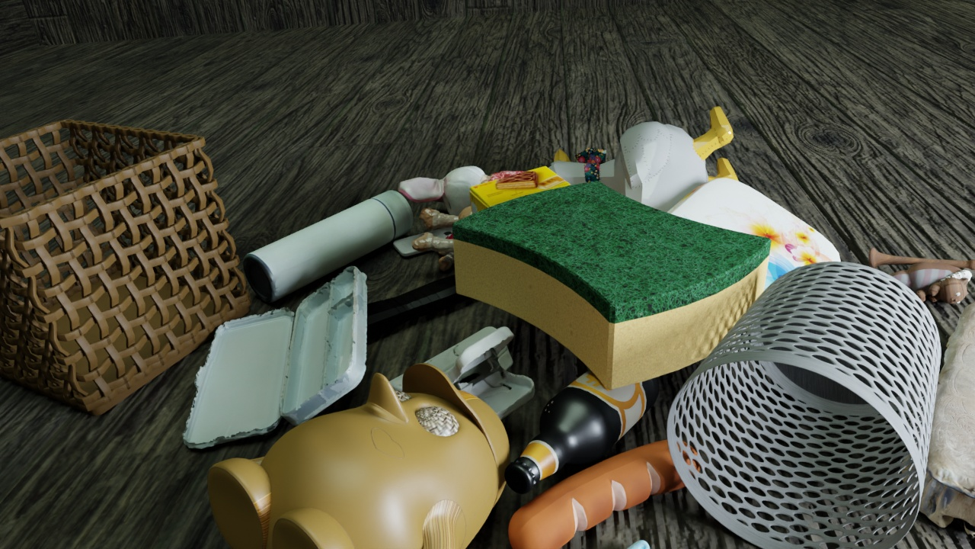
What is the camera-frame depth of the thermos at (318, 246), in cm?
90.5
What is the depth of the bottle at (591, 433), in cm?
55.6
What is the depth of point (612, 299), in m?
0.620
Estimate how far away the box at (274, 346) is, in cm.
71.0
